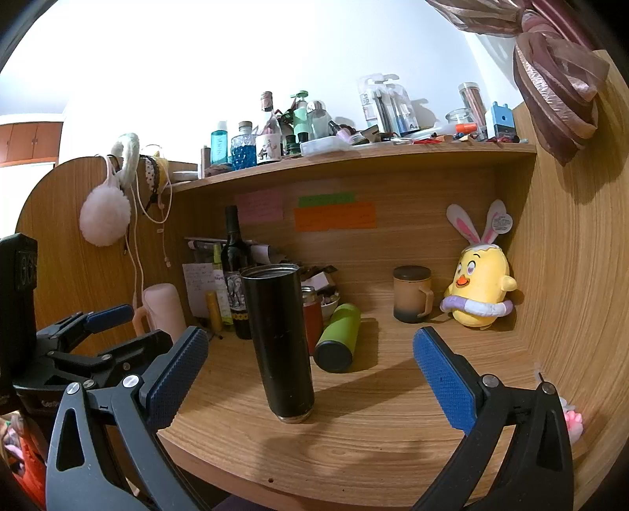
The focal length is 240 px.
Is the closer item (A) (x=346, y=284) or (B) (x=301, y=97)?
(B) (x=301, y=97)

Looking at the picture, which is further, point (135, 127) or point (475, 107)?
point (135, 127)

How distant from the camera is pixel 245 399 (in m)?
0.325

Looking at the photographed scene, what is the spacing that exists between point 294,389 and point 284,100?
0.674m

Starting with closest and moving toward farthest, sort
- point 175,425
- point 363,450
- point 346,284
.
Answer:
1. point 363,450
2. point 175,425
3. point 346,284

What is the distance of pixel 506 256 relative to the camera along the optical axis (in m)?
0.415

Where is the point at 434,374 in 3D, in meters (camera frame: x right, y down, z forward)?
(0.053, 0.047, 0.085)

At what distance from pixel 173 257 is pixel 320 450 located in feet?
1.707

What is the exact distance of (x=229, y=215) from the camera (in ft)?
1.586

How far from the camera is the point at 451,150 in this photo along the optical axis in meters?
0.294

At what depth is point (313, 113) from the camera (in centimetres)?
44.4

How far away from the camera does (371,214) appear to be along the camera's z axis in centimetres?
56.7

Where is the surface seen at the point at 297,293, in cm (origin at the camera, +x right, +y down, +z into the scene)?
(-1.3, 3.3, 24.5)

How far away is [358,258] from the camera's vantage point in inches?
23.75

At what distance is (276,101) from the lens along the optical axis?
572 mm

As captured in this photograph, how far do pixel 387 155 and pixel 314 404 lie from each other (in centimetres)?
38.5

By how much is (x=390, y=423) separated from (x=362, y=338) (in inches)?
9.33

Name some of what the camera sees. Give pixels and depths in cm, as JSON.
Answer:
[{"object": "brown mug", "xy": [411, 299], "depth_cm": 49.1}, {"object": "green bottle", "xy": [340, 338], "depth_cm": 37.8}]
